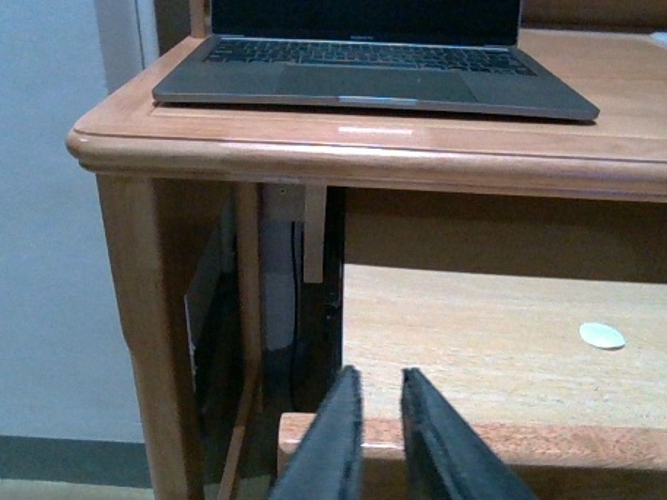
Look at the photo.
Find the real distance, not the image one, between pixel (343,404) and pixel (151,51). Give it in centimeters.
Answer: About 68.4 cm
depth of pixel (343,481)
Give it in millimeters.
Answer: About 71 mm
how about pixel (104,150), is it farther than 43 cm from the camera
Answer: No
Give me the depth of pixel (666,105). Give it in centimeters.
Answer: About 45.1 cm
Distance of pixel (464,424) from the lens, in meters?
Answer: About 0.081 m
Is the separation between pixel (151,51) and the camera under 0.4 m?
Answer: No
